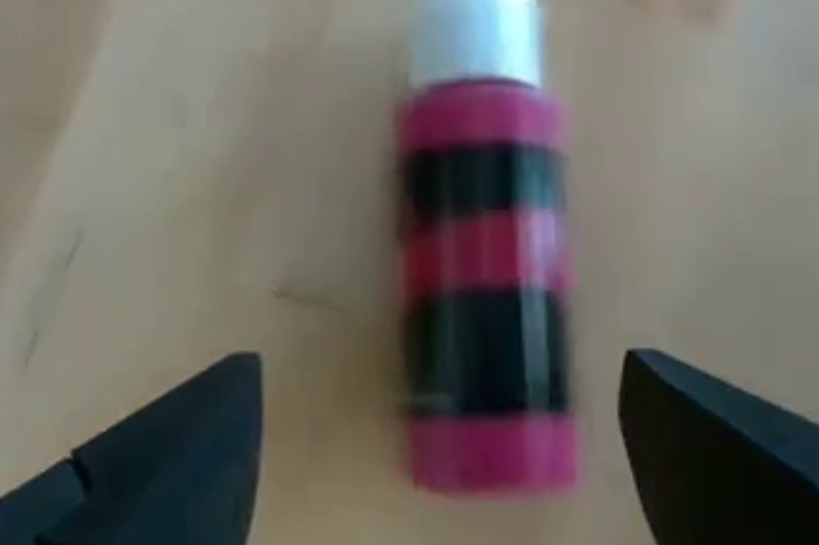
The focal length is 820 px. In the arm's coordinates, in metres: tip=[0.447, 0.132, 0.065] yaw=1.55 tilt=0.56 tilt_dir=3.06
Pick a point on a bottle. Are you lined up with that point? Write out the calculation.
Bottle: pixel (485, 273)
Going straight down, the gripper lands at: (435, 398)
Gap right in the image ≈ 0.010 m
Gap up in the image ≈ 0.022 m
Image right, in the arm's axes = (cos(yaw), sin(yaw)) = (cos(1.55), sin(1.55)) = (0.021, 1.000)
Image up, in the arm's axes = (-sin(yaw), cos(yaw)) = (-1.000, 0.021)
Move = gap right × image right + gap up × image up = 0.010 × (0.021, 1.000) + 0.022 × (-1.000, 0.021) = (-0.022, 0.010) m
New position = tip + move = (0.447, 0.132) + (-0.022, 0.010) = (0.425, 0.142) m
Length of the move = √((-0.022)² + 0.010²) = 0.024 m
Lined up (within 0.02 m)? 0.024 ≥ 0.02, so no
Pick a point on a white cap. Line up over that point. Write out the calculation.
White cap: pixel (475, 36)
Going straight down, the gripper lands at: (435, 398)
Gap right in the image ≈ 0.009 m
Gap up in the image ≈ 0.070 m
Image right, in the arm's axes = (cos(yaw), sin(yaw)) = (cos(1.55), sin(1.55)) = (0.021, 1.000)
Image up, in the arm's axes = (-sin(yaw), cos(yaw)) = (-1.000, 0.021)
Move = gap right × image right + gap up × image up = 0.009 × (0.021, 1.000) + 0.070 × (-1.000, 0.021) = (-0.070, 0.010) m
New position = tip + move = (0.447, 0.132) + (-0.070, 0.010) = (0.377, 0.142) m
Length of the move = √((-0.070)² + 0.010²) = 0.071 m
Lined up before moving (within 0.02 m)? 0.071 ≥ 0.02, so no
